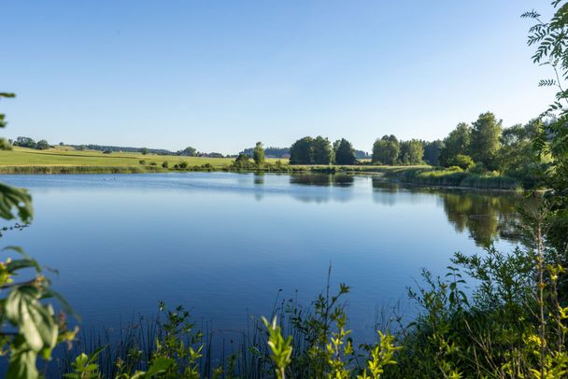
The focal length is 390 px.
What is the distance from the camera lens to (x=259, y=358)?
19.3ft

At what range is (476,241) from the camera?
18781mm

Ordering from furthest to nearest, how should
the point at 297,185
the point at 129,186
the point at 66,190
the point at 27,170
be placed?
the point at 27,170
the point at 297,185
the point at 129,186
the point at 66,190

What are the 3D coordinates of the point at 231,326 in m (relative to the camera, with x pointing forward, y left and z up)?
(8.96, 1.22, -3.16)

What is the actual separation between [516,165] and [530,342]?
53651 millimetres

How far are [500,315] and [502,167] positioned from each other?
191 ft

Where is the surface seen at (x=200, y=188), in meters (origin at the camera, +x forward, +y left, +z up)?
(48.34, 10.42, 0.17)

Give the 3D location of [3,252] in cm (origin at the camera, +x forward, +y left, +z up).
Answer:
(1537, 1112, -250)

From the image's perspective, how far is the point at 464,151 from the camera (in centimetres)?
6731

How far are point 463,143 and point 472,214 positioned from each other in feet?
151

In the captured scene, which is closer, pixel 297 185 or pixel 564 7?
pixel 564 7

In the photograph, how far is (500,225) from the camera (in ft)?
74.5

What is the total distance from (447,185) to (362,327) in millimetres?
51181

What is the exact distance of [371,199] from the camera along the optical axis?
38.4 metres

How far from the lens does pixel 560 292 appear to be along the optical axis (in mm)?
5320

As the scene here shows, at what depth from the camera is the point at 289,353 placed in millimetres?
1307

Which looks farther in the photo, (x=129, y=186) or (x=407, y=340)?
(x=129, y=186)

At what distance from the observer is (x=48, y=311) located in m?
0.94

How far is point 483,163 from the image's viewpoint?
5984 centimetres

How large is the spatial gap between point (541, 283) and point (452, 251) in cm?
1554

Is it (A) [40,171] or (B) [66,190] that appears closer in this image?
(B) [66,190]

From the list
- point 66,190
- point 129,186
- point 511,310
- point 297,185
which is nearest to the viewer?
point 511,310

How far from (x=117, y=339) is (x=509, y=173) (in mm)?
51568
